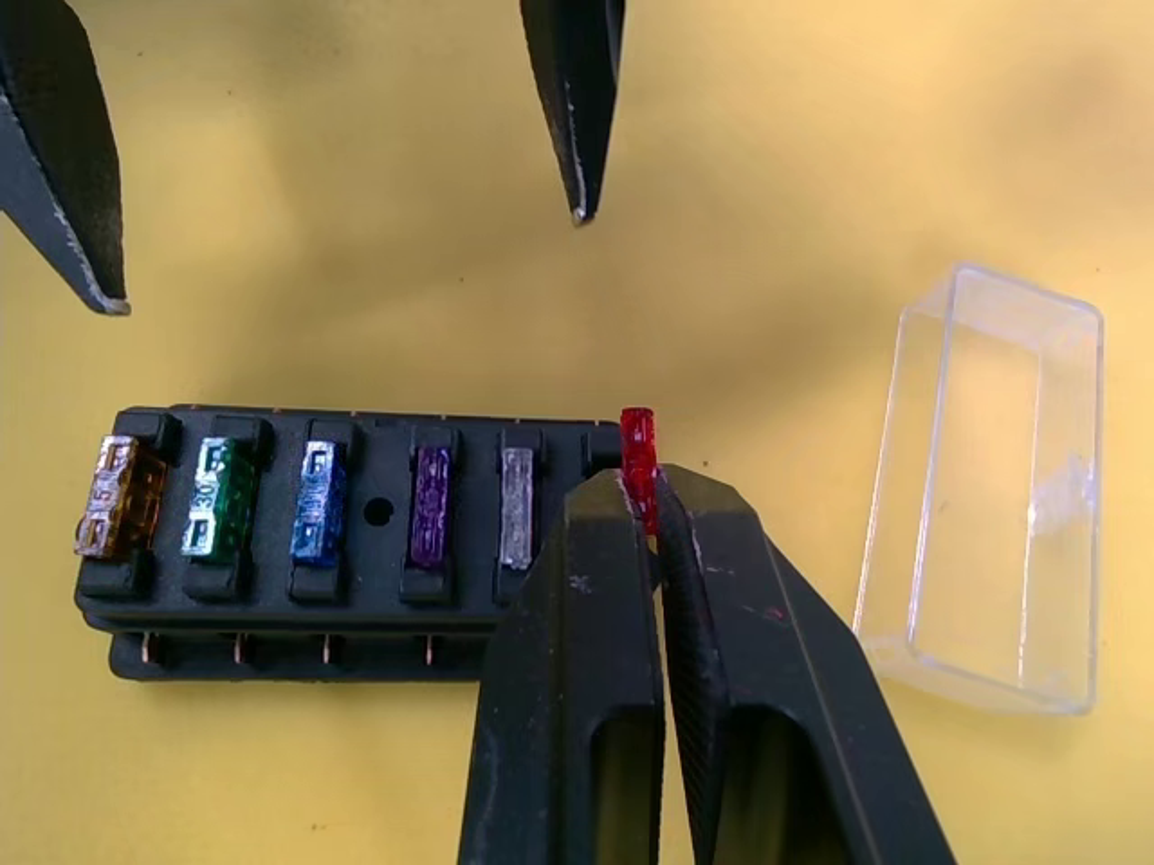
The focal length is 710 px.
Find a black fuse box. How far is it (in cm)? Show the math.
Position in the image: (374, 617)
Edges: (342, 677), (352, 412)
Apparent span = √((352 - 342)² + (677 - 412)²) = 265 px
Actual span ≈ 4.6 cm
Distance = focal length × actual span / apparent span = 710 × 4.6 / 265 = 12.3 cm
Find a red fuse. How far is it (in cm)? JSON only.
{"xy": [639, 442], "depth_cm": 10.7}
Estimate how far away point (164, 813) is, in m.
0.119
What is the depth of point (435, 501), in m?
0.117
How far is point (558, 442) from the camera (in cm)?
13.0
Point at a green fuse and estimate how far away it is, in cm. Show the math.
Position in the image: (219, 523)
Edges: (210, 561), (234, 440)
Apparent span = √((234 - 210)² + (561 - 440)²) = 123 px
Actual span ≈ 2.0 cm
Distance = focal length × actual span / apparent span = 710 × 2.0 / 123 = 11.5 cm
